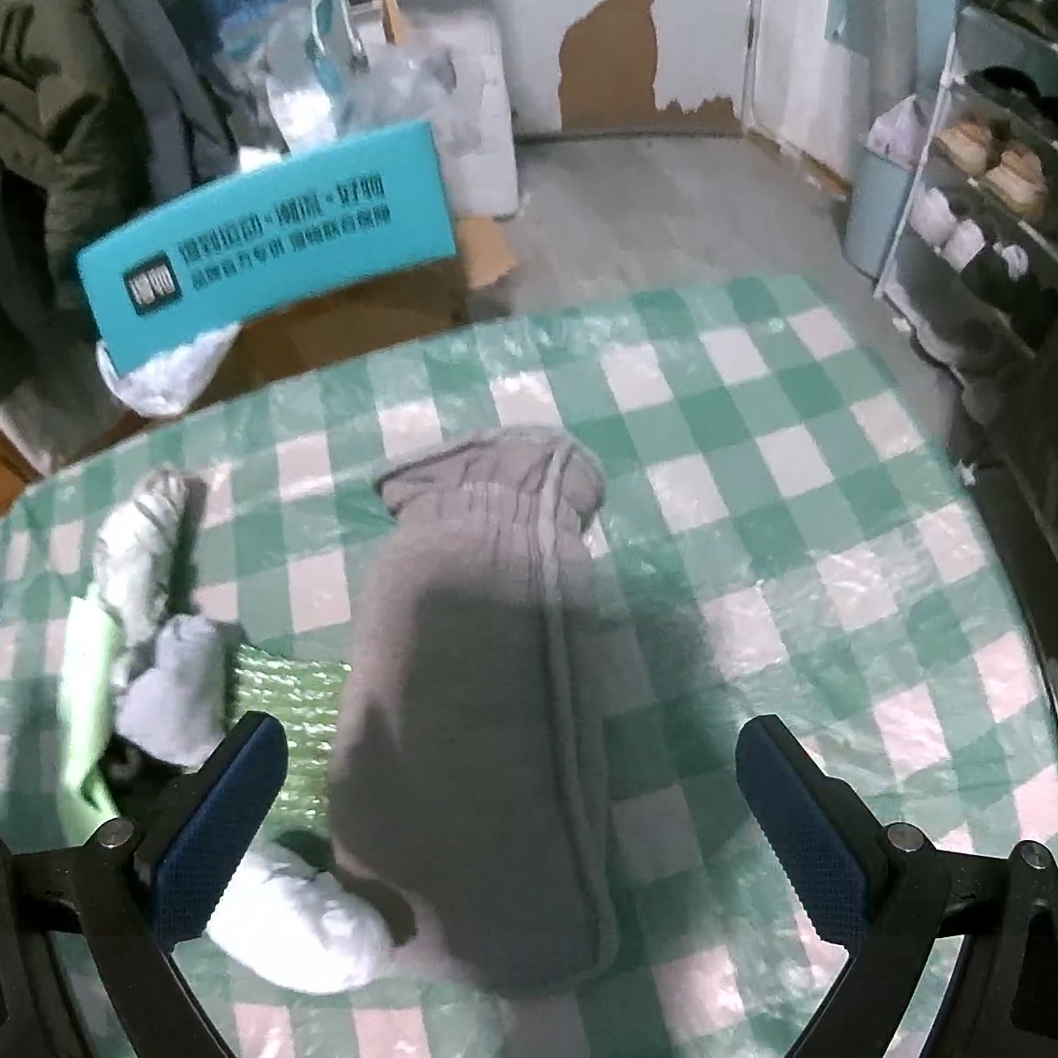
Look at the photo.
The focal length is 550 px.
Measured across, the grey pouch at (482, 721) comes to 9.5 centimeters.
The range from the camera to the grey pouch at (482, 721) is 17.6 centimeters.
